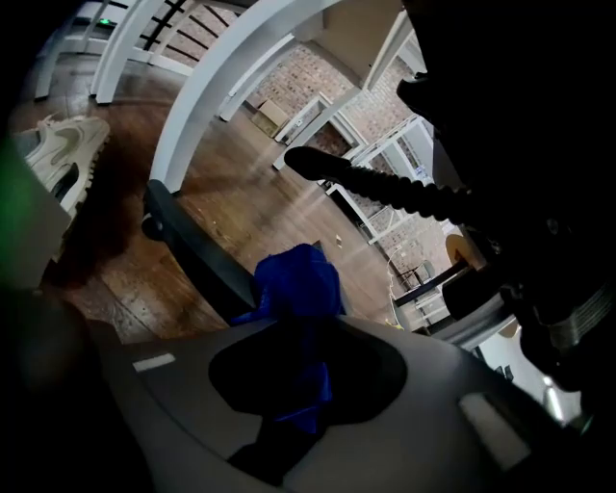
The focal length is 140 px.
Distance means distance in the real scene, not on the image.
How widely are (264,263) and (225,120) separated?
1.10 m

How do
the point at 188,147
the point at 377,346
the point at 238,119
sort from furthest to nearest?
the point at 238,119 > the point at 188,147 > the point at 377,346

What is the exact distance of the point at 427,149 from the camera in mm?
1386

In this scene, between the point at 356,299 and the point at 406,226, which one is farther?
the point at 406,226

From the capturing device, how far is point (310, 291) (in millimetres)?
103

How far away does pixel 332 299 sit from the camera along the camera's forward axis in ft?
0.35

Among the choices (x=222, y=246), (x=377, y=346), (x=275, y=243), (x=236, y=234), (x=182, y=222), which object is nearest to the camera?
(x=377, y=346)

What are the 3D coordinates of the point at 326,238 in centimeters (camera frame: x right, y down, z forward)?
(9.5, -2.6, 79.1)

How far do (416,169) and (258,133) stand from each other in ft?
6.27

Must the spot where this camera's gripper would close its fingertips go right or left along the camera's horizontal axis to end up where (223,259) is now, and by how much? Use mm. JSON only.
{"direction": "left", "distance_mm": 75}

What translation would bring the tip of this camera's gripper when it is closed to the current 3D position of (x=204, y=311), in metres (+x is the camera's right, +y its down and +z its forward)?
(-0.155, 0.053, 0.076)

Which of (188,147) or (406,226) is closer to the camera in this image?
(188,147)

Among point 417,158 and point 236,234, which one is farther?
point 417,158

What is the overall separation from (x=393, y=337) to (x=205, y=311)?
0.809 ft

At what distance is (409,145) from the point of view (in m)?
1.69

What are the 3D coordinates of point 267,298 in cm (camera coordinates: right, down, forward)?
(-3.4, 4.4, 10.8)

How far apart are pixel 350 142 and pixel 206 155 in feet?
5.46

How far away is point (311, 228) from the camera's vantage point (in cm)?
69.9

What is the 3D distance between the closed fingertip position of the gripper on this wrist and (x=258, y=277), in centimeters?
4.7

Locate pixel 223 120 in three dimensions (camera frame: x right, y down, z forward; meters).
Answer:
(-0.552, -0.787, 0.686)

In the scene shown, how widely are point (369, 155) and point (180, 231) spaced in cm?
182.3

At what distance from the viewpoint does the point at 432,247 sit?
2612 millimetres

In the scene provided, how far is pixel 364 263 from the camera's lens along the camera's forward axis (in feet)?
3.75

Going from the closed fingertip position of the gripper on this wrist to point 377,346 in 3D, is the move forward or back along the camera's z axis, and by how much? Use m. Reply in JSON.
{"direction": "back", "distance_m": 0.054}

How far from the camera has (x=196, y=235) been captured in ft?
0.41

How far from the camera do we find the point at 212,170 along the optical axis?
37.5 centimetres

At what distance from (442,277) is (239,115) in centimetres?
240.4
